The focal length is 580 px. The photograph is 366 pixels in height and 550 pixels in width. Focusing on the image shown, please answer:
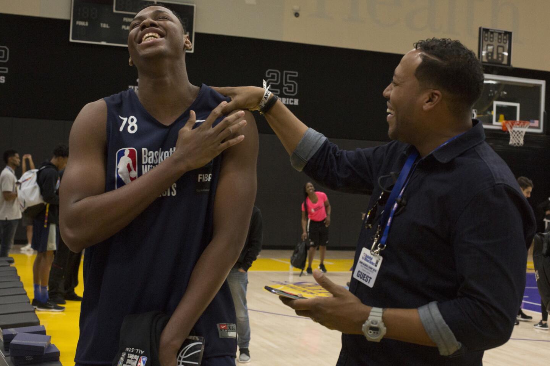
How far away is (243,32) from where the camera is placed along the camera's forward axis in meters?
14.5

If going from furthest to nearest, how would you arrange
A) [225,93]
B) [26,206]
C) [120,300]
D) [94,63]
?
[94,63]
[26,206]
[225,93]
[120,300]

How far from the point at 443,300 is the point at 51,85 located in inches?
522

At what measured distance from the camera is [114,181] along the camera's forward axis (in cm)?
173

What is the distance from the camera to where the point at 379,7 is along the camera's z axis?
15453mm

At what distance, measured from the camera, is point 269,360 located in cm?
574

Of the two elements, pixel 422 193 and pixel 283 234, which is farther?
pixel 283 234

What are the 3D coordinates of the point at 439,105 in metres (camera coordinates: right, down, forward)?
(0.49, -0.23, 1.75)

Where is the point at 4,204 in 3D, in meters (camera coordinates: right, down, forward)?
(-4.29, 0.34, 9.27)

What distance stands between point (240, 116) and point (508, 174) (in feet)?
2.59

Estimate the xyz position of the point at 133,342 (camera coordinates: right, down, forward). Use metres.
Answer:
(-0.37, 0.42, 1.54)

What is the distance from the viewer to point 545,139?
55.5ft

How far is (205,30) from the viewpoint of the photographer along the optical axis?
558 inches

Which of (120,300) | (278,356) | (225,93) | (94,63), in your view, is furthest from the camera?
(94,63)

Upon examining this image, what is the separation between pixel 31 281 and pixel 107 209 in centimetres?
842

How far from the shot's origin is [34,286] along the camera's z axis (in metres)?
7.43

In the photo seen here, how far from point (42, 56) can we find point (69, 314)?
8.00 metres

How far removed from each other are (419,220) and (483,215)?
20 centimetres

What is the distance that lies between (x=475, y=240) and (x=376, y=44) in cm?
1465

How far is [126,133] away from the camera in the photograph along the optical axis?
175cm

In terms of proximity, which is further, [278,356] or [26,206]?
[26,206]

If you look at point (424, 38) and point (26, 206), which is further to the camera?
point (424, 38)

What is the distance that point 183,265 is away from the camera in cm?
170
